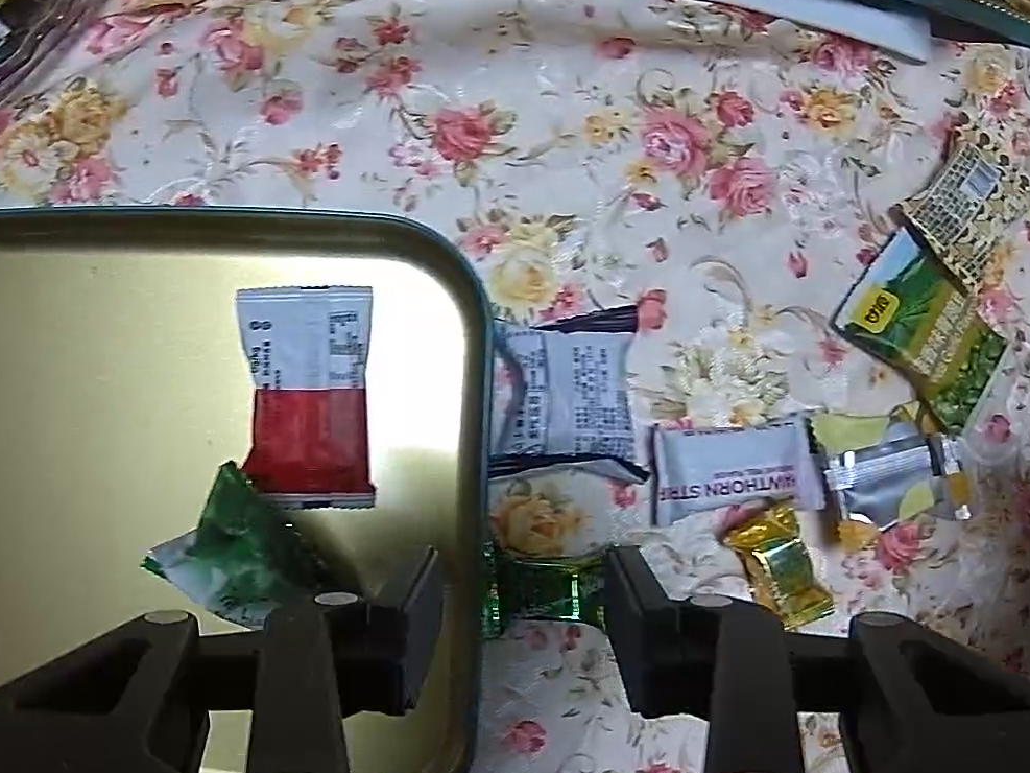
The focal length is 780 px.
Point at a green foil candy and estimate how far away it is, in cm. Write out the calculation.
Location: (539, 589)
Opposite edges: (550, 621), (551, 557)
Size in pixels = sqrt((551 - 550)^2 + (621 - 557)^2) = 64 px
Real size: about 2.2 cm
Distance = focal length * real size / size in pixels = 780 * 2.2 / 64 = 26.8 cm
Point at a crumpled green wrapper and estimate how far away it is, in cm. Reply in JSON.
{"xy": [229, 555], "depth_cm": 22.6}
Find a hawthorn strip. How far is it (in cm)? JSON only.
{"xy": [736, 476], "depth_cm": 25.9}
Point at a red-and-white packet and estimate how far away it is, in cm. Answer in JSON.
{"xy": [307, 398], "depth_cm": 24.8}
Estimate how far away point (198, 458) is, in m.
0.250
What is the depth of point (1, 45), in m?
0.235
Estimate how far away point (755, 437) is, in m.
0.263
